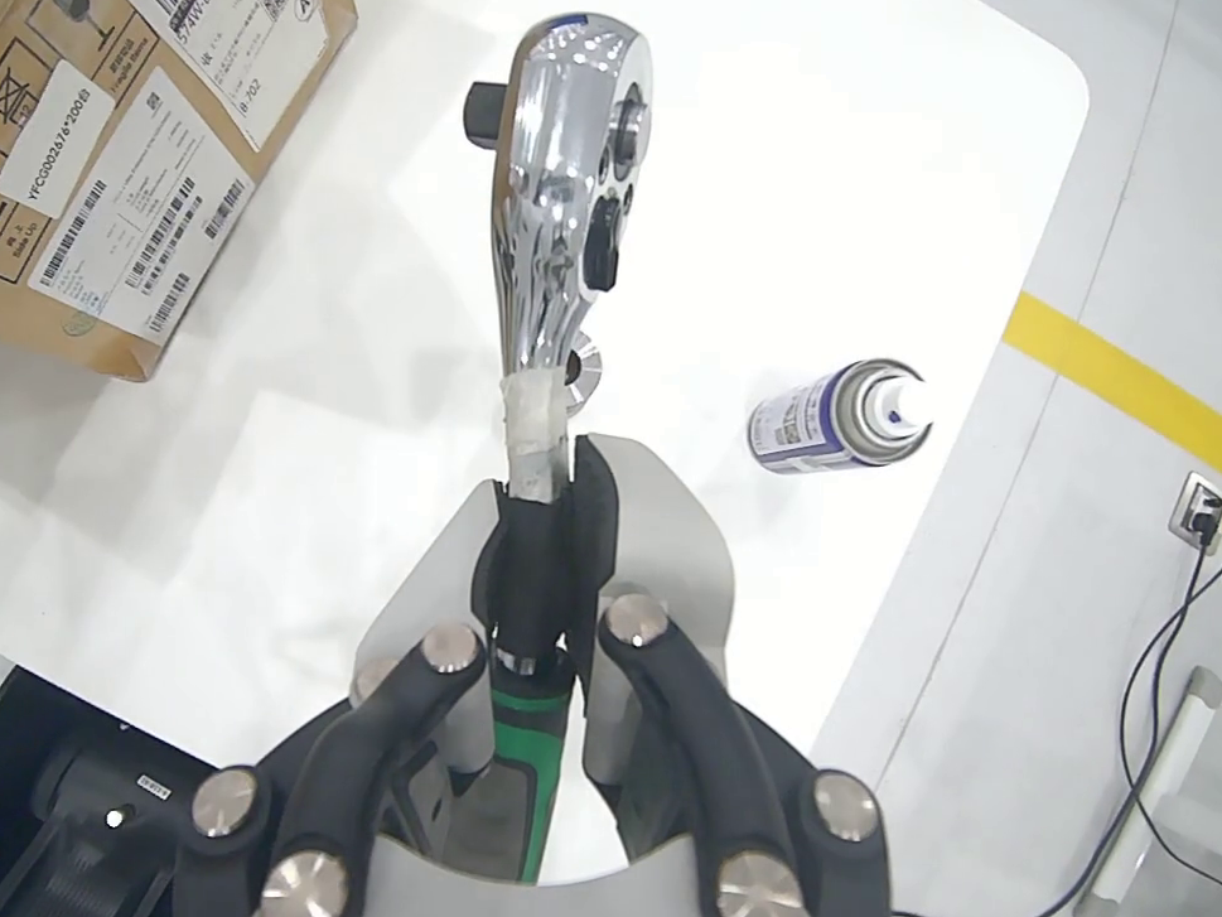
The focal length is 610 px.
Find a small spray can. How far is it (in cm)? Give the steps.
Location: (836, 418)
Edge pixels: (832, 372), (843, 469)
Size in the image = sqrt((843 - 832)**2 + (469 - 372)**2) = 98 px
Actual size ~ 4.2 cm
Distance = focal length * actual size / size in the image = 610 * 4.2 / 98 = 26.1 cm
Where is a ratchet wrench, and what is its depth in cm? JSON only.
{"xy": [565, 204], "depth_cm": 10.2}
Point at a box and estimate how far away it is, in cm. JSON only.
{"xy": [51, 77], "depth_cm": 18.8}
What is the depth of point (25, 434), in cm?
31.8
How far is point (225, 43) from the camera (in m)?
0.254
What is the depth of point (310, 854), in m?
0.059
